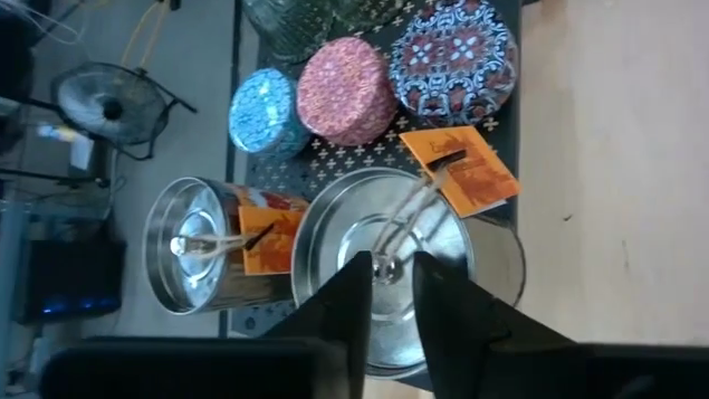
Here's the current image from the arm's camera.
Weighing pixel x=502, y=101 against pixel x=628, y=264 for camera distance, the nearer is pixel x=502, y=101.
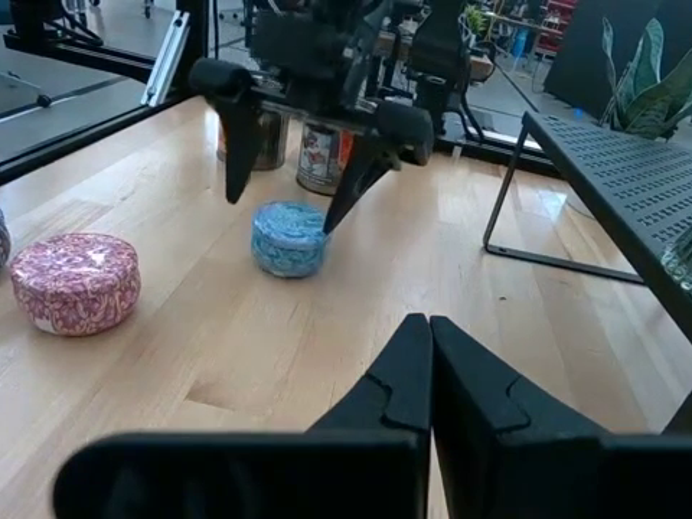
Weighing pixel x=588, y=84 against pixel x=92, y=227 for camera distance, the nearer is pixel x=92, y=227.
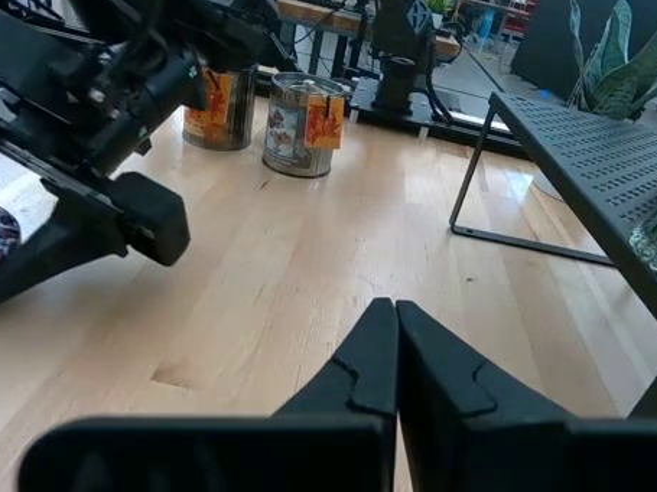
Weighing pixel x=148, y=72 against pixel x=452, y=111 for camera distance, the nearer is pixel x=148, y=72.
